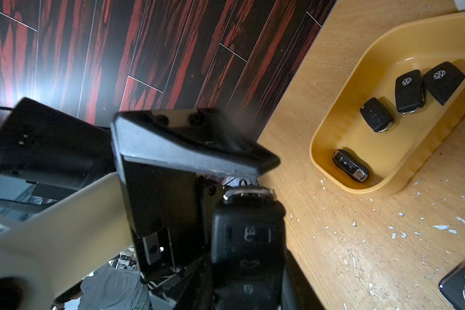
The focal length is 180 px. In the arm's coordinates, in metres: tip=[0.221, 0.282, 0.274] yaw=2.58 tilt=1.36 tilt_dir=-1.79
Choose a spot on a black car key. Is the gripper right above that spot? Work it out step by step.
Black car key: pixel (247, 238)
Where the gripper would land: (440, 297)
Gap right in the picture ≈ 0.025 m (as if seen from straight overhead; perspective puts the point's pixel left of the landing spot)
Gap up in the picture ≈ 0.002 m
Picture right, in the arm's axes = (cos(yaw), sin(yaw)) = (cos(2.58), sin(2.58)) = (-0.846, 0.533)
Picture up, in the arm's axes = (-sin(yaw), cos(yaw)) = (-0.533, -0.846)
Move = gap right × picture right + gap up × picture up = 0.025 × (-0.846, 0.533) + 0.002 × (-0.533, -0.846) = (-0.022, 0.012) m
New position = tip + move = (0.221, 0.282) + (-0.022, 0.012) = (0.199, 0.294) m
Distance to move = √((-0.022)² + 0.012²) = 0.025 m
Lined up (within 0.02 m)? 0.025 ≥ 0.02, so no
